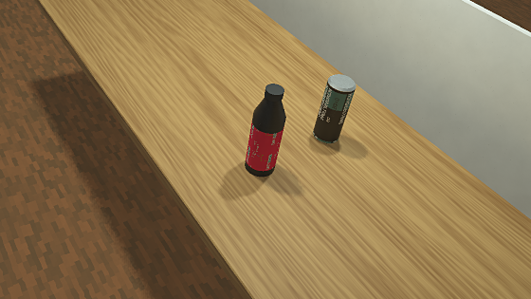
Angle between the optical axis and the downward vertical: 48 deg
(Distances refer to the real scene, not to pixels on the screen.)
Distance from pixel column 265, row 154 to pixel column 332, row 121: 164mm
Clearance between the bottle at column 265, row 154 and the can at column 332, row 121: 114mm
